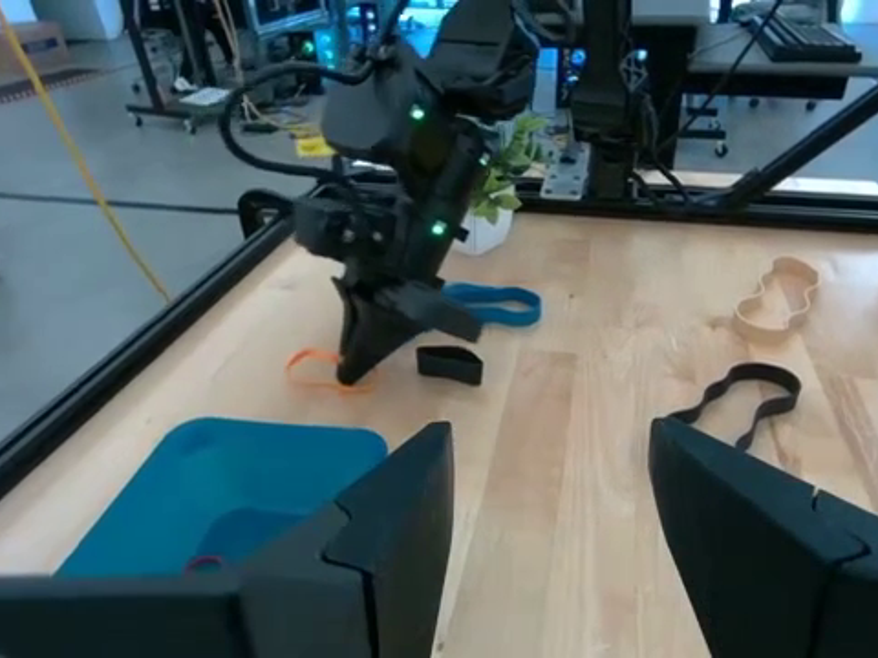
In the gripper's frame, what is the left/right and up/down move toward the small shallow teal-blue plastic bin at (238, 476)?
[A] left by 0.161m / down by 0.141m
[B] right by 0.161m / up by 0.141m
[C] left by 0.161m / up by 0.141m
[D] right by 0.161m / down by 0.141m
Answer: A
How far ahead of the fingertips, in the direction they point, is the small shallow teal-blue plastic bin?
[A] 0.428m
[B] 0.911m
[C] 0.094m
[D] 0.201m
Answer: D
